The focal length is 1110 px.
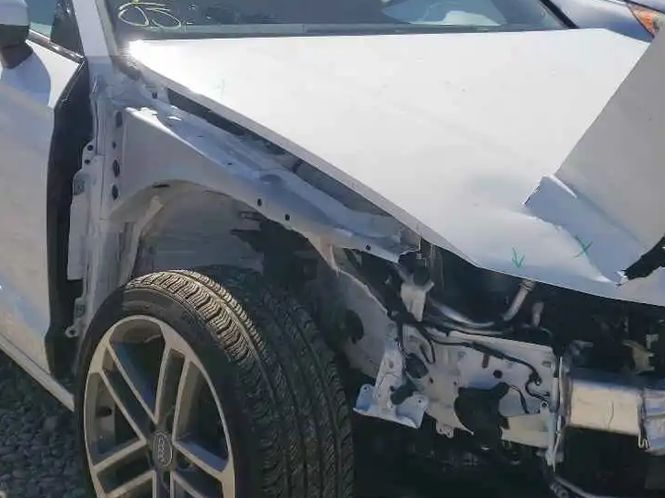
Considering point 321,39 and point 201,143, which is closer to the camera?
point 201,143

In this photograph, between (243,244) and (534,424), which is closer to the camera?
(534,424)

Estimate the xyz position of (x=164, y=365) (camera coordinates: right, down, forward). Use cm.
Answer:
(-35, 24, 239)

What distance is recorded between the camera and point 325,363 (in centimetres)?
222

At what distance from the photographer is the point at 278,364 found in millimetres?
2175

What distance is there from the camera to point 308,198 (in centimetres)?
220

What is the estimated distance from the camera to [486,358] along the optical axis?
2.06 meters

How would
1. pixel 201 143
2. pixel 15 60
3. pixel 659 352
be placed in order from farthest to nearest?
pixel 15 60 → pixel 201 143 → pixel 659 352

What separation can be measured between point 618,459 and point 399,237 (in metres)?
0.58

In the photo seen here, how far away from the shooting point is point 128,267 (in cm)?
272

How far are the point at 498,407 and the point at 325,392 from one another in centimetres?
35

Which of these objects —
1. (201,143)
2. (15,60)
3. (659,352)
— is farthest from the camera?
(15,60)

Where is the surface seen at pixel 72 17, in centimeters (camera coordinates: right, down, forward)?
(-65, -58, 281)

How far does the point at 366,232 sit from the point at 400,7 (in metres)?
1.34

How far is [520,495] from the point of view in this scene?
2155mm

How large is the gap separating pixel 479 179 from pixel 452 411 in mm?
441

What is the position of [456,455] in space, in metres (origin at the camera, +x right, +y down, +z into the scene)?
(0.25, 0.41, 2.22)

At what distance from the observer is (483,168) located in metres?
2.14

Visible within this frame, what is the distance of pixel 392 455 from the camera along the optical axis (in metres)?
2.37

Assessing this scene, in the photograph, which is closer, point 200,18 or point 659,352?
point 659,352

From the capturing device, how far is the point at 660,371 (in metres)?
2.01

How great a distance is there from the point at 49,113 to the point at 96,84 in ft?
0.46

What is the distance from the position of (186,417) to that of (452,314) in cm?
65
